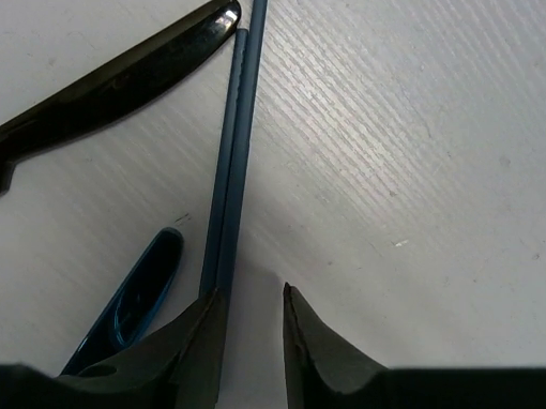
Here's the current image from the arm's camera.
- How far do I shift left or right to line up with the black knife at pixel <89, 86>, in mm? Count left as positive.
= 55
- Is the blue knife at pixel <131, 296> on the gripper's right or left side?
= left
- Along the gripper's forward direction, how far do the fingertips have left to the black knife at pixel <89, 86>, in mm?
= 49
